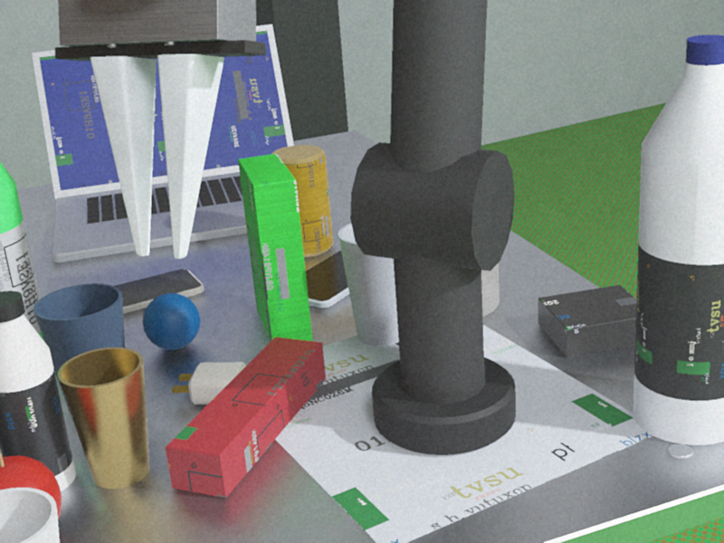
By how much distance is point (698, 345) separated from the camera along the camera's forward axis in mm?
794

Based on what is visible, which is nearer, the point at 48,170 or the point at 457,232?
the point at 457,232

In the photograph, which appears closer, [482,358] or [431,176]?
[431,176]

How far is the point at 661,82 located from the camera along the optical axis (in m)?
4.45

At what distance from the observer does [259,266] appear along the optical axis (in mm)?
1034

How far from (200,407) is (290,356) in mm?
95

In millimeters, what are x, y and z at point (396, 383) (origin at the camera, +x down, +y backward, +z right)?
(94, -884, 29)

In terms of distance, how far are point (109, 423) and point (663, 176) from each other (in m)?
0.45

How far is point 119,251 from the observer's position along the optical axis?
1305 millimetres

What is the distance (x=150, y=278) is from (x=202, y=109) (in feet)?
2.40

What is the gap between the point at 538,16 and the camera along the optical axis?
13.299 feet

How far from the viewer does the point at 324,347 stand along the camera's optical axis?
1.03m

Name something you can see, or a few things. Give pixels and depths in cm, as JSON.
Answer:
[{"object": "cup", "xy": [109, 414], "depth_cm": 80.0}, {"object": "coin", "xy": [681, 451], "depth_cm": 81.9}]

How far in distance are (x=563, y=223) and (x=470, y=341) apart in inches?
99.23

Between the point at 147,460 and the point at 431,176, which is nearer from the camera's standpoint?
the point at 431,176

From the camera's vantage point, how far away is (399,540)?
0.75 metres

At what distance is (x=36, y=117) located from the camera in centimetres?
329.7

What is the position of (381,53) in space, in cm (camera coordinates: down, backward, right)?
(-78.7, -378.9, 7.0)
